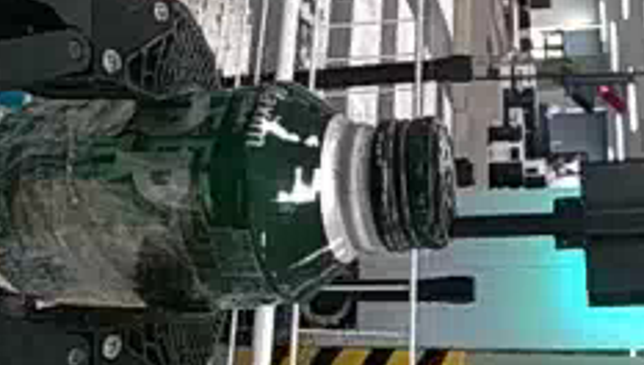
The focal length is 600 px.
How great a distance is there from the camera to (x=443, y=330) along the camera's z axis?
198.8 cm

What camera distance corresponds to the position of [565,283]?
73.90 inches

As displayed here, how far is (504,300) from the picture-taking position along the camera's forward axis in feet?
6.353

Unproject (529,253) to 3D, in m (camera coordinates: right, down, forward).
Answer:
(0.704, 0.240, 1.949)

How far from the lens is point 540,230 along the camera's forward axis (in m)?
1.224

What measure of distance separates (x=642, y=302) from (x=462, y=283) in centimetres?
45.3

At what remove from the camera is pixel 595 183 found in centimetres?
126.0

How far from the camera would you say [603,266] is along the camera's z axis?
47.89 inches

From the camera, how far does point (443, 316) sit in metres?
2.001

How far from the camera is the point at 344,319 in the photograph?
213.0 cm

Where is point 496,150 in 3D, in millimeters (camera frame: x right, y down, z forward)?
(2476, -453, 8257)

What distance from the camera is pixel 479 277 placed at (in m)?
1.988

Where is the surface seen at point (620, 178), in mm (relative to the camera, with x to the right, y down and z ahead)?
(663, -10, 1244)
